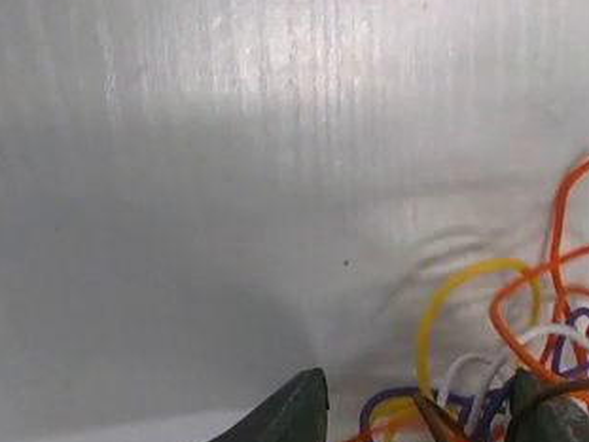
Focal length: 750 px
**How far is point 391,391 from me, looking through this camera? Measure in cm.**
It's roughly 14.4 centimeters from the lens.

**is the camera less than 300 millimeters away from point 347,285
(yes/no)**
yes

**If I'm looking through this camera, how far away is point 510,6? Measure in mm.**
I'd estimate 135 millimeters.

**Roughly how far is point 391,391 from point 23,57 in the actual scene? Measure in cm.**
Best guess: 8.5 centimeters.

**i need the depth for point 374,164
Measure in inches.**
5.4 inches from the camera.

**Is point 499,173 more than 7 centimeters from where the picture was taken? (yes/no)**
yes

